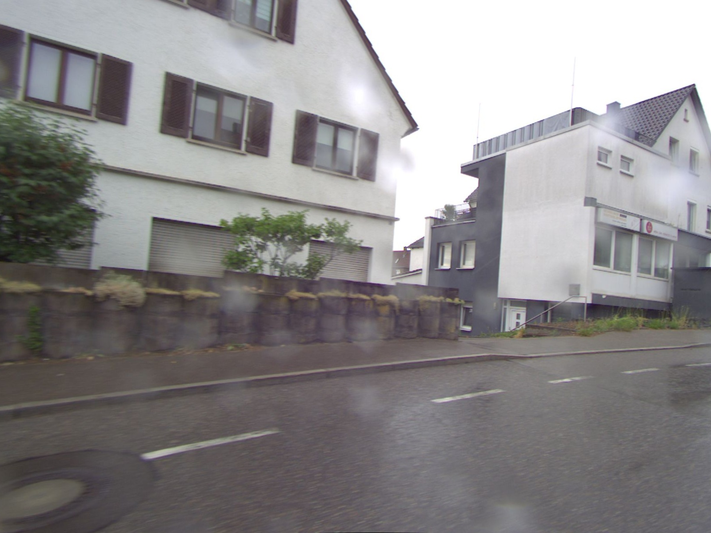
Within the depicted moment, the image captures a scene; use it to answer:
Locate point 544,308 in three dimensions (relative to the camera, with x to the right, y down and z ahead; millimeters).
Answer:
(7391, 1601, 16802)

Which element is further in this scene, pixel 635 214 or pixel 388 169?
pixel 635 214

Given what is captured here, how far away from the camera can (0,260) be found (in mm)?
5789

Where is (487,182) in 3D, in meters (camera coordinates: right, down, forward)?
(6.10, -3.72, 20.02)

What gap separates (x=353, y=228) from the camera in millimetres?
11777

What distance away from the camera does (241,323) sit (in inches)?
279

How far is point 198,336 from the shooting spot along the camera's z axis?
680 centimetres

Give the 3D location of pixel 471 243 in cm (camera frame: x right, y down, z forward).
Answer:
(674, -129, 2516)

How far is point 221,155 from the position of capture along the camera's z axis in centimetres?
1028

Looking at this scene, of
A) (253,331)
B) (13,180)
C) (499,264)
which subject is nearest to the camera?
(13,180)

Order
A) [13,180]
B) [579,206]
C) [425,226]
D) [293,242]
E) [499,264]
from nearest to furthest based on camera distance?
1. [13,180]
2. [293,242]
3. [579,206]
4. [499,264]
5. [425,226]

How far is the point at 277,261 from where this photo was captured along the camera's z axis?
935cm

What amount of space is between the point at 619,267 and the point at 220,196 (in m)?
14.5

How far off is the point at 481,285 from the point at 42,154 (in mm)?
16953

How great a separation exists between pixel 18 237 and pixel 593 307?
657 inches

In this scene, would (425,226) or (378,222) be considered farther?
(425,226)

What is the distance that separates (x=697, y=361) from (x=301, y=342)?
22.6 feet

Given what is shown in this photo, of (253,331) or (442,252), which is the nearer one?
(253,331)

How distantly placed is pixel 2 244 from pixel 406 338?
6.35m

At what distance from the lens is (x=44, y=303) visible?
19.2 ft

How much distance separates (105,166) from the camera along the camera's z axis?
30.3ft

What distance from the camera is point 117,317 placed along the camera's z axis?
20.3ft

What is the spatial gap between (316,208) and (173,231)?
3.42 metres
